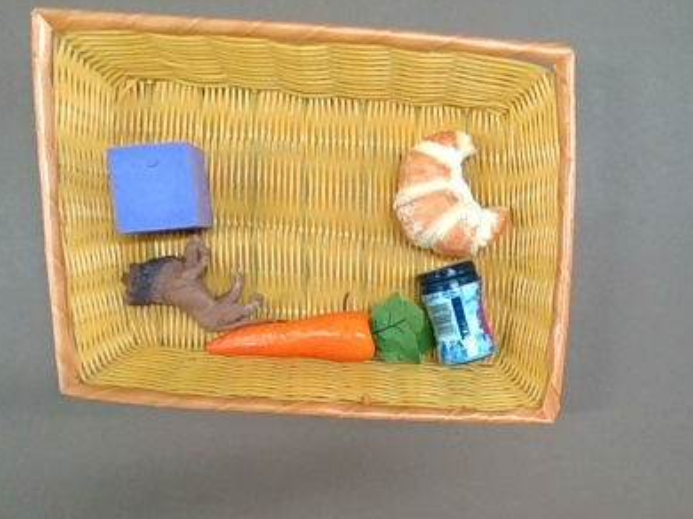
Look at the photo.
Making a two-panel strip of the carrot and the purple block near x=159, y=183 arranged as they are in the photo, which panel goes on the left, the purple block near x=159, y=183 or the carrot?
The purple block.
In a y-up frame laid over the photo, is the y component of the offset vector from the carrot toward the croissant negative or positive?
Positive.
If you cropped inward from the left edge of this photo, which would be cut off first, the purple block near x=159, y=183 or the carrot?
The purple block.
